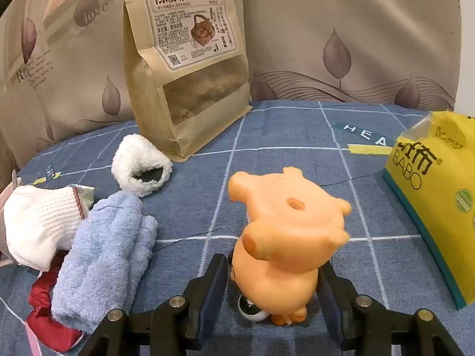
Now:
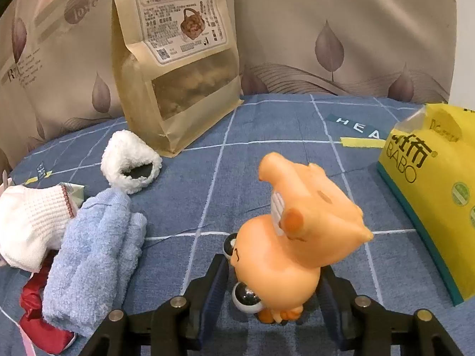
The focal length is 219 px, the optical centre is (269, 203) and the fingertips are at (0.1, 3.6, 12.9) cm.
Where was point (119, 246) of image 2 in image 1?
[130, 247]
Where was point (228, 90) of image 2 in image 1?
[238, 96]
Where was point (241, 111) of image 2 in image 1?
[250, 117]
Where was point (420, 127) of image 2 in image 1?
[425, 134]
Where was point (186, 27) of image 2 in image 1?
[196, 34]
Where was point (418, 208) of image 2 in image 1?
[423, 214]
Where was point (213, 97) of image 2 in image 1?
[223, 103]
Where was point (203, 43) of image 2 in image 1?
[213, 50]
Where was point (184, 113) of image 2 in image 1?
[195, 119]
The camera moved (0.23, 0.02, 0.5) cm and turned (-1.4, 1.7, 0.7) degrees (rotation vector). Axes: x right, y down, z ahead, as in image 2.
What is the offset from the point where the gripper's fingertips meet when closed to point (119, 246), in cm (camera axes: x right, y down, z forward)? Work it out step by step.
Same point in image 1: (130, 247)
Lens distortion: too large to triangulate
Estimated depth ≈ 12.5 cm
Right of the camera ≈ -10.5 cm
Down from the camera ≈ 3.0 cm
From the fingertips = (right, down, depth) − fingertips = (-10.5, 3.0, 12.5) − (0.1, 3.6, 12.9) = (-10.6, -0.6, -0.4) cm
Between the fingers? no
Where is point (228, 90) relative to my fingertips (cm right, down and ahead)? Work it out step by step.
Same point in image 1: (238, 96)
Lens distortion: too large to triangulate
Estimated depth ≈ 28.7 cm
Right of the camera ≈ -6.0 cm
Down from the camera ≈ -16.6 cm
From the fingertips = (right, down, depth) − fingertips = (-6.0, -16.6, 28.7) − (0.1, 3.6, 12.9) = (-6.1, -20.2, 15.8) cm
Between the fingers? no
